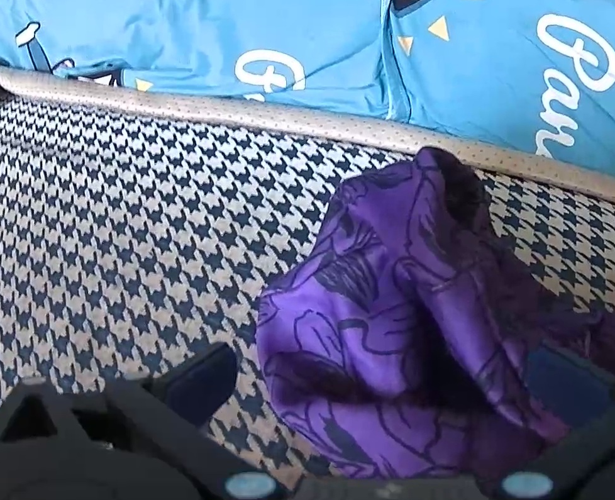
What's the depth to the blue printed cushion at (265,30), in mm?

~435 mm.

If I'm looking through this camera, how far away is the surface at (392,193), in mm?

~225 mm.

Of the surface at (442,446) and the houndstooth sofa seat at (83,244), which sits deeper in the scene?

The houndstooth sofa seat at (83,244).

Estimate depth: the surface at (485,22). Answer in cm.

~35.8 cm.

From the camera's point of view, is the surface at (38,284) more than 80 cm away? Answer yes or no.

No.

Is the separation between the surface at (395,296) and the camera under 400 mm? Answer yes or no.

Yes.

